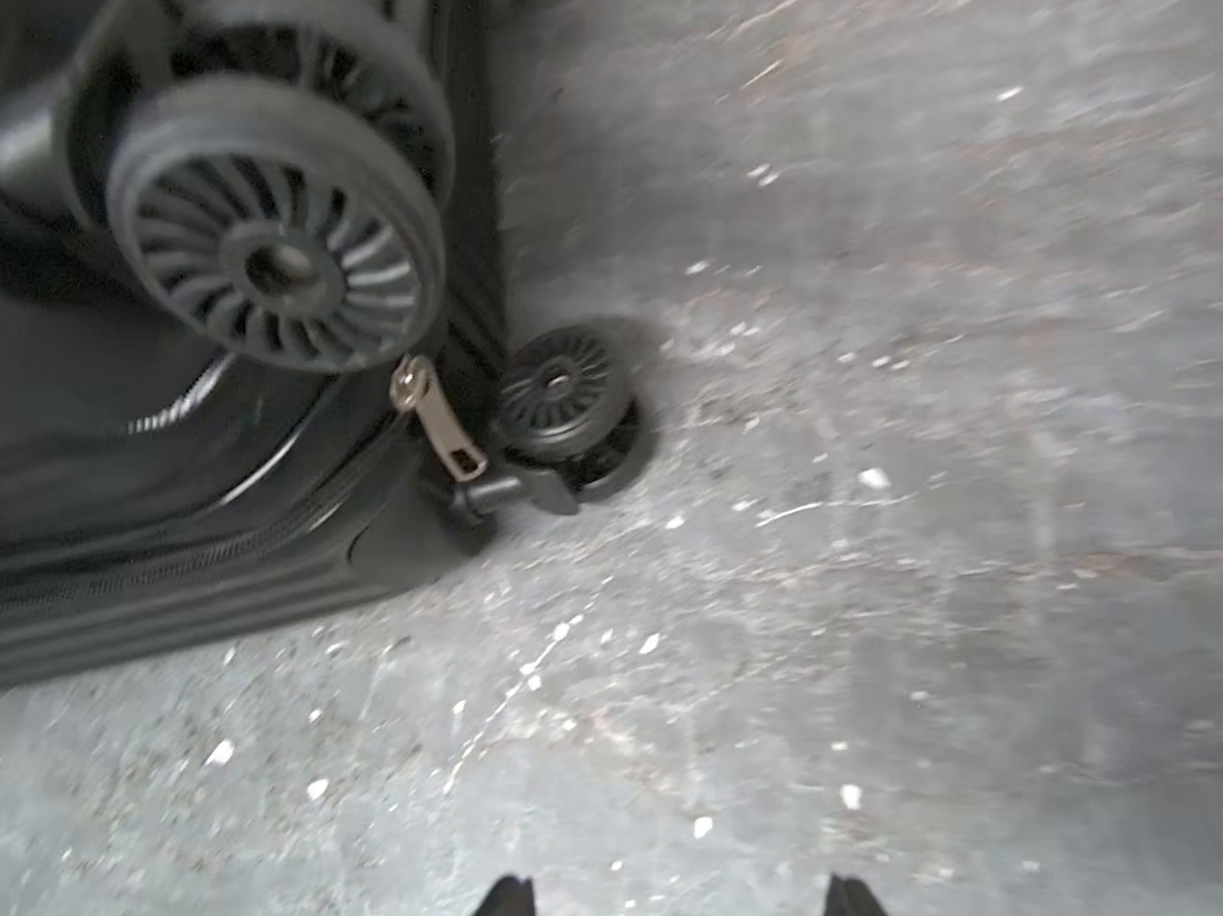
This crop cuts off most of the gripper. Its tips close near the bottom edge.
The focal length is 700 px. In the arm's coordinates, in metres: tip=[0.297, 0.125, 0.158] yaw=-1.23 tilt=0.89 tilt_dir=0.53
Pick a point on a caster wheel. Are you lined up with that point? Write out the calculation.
Caster wheel: at (269, 212)
Spot straight below the gripper: (801, 863)
Gap right in the image ~ -0.078 m
Gap up in the image ~ 0.108 m
Image right, in the arm's axes = (cos(yaw), sin(yaw)) = (cos(-1.23), sin(-1.23)) = (0.334, -0.942)
Image up, in the arm's axes = (-sin(yaw), cos(yaw)) = (0.942, 0.334)
Move = gap right * image right + gap up * image up = -0.078 * (0.334, -0.942) + 0.108 * (0.942, 0.334) = (0.076, 0.110) m
Goal = tip + move = (0.297, 0.125) + (0.076, 0.110) = (0.373, 0.235) m
Distance to move = sqrt(0.076**2 + 0.110**2) = 0.134 m
Lined up (within 0.02 m)? 0.134 >= 0.02, so no
